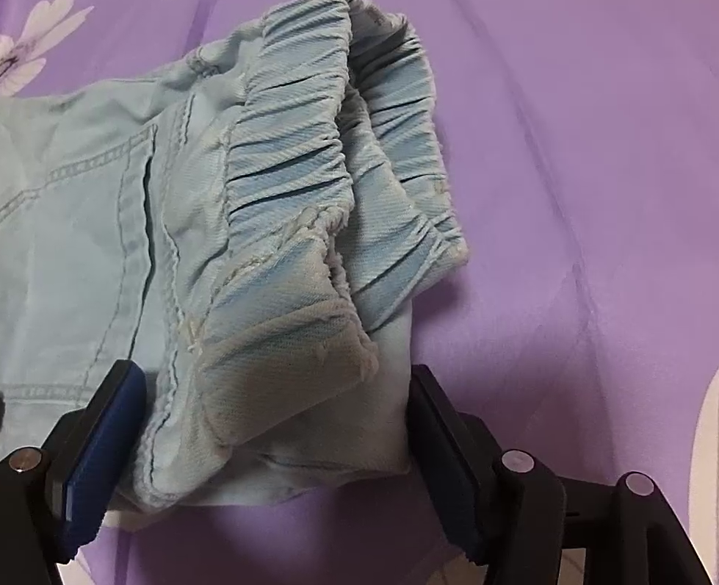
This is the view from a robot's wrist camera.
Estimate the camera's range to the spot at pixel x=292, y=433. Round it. 0.09 metres
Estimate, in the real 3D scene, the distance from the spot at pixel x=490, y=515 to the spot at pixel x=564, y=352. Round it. 0.08 metres
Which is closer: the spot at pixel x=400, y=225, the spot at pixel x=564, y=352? The spot at pixel x=400, y=225
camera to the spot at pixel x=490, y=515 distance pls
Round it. 0.07 metres
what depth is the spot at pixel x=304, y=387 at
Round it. 0.08 metres
